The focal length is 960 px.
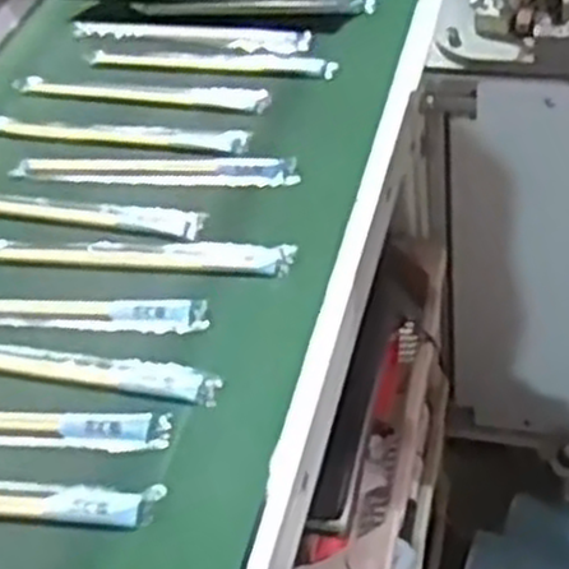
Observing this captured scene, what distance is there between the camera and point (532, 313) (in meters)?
0.970

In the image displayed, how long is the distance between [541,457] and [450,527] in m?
0.137

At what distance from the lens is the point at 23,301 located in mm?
657

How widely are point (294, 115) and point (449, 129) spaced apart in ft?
0.506

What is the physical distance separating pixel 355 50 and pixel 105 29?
23.2 centimetres

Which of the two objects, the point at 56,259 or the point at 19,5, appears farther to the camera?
the point at 19,5

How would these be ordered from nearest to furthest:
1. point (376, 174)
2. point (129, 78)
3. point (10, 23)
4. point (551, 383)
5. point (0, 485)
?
1. point (0, 485)
2. point (376, 174)
3. point (129, 78)
4. point (10, 23)
5. point (551, 383)

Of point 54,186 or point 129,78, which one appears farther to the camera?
point 129,78

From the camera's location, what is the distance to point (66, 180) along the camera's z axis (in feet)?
2.444

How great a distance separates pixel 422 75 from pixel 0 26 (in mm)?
403

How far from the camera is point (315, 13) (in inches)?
34.34

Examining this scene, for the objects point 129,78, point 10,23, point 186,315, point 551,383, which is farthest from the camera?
point 551,383

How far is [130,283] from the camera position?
0.649 metres

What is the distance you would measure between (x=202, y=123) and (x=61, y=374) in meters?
0.257

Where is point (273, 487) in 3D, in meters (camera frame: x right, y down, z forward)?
(-0.006, 0.113, 0.538)

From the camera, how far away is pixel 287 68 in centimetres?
80.5

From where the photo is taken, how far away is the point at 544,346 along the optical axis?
3.272ft

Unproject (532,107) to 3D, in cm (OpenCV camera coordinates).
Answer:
(20.7, -14.8, 78.9)

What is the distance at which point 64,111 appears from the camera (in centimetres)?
79.8

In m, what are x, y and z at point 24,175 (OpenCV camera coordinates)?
(-0.198, -0.084, 0.751)

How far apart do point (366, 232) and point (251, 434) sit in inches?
7.04

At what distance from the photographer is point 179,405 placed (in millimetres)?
574

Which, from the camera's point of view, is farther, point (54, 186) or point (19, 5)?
point (19, 5)
